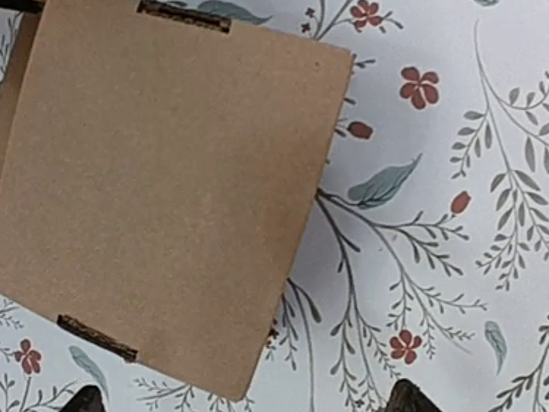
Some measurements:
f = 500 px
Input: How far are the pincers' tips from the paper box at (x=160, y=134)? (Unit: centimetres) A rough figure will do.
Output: Approximately 8 cm
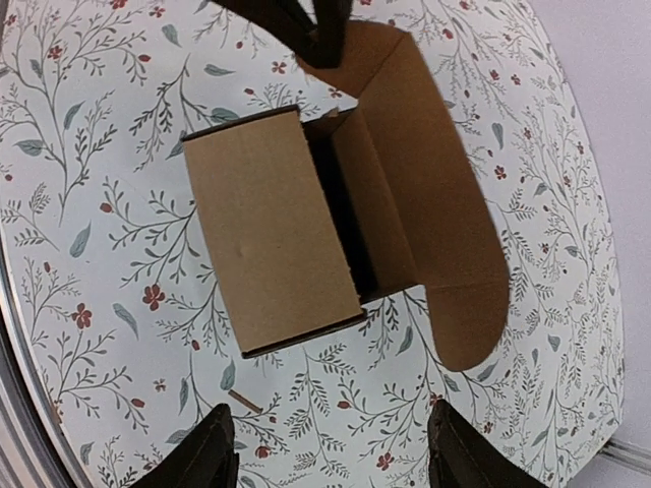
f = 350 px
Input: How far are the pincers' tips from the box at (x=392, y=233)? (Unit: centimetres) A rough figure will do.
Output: Approximately 11 cm
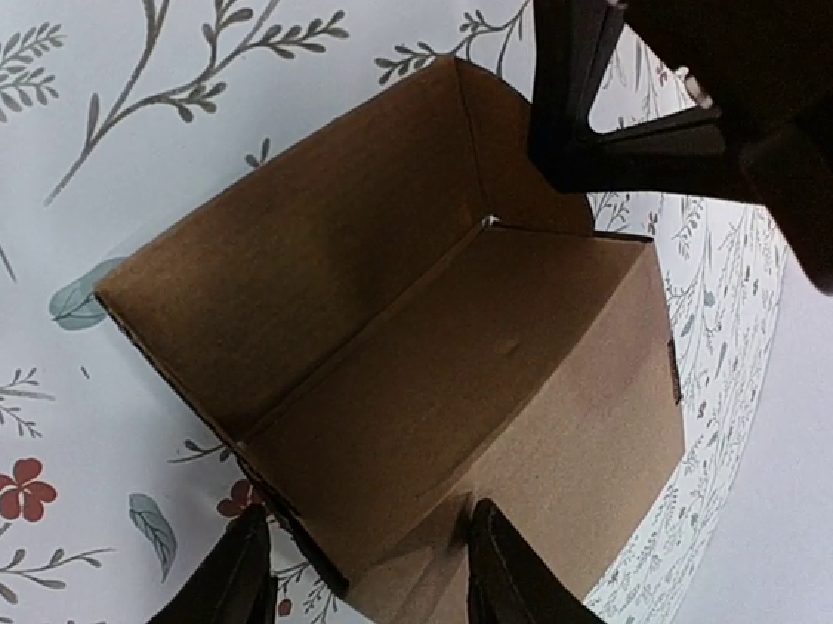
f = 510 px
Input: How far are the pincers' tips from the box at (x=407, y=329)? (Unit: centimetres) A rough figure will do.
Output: Approximately 5 cm
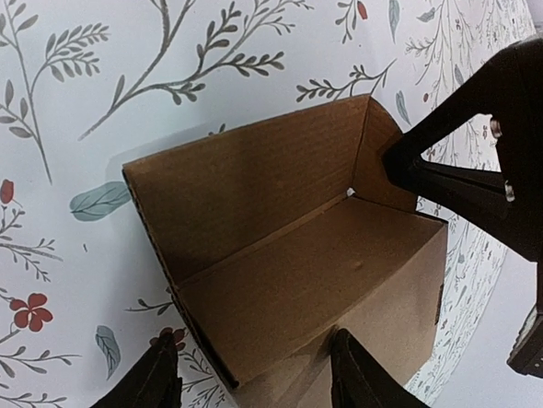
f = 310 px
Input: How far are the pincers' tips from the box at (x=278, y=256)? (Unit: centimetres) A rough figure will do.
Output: Approximately 4 cm
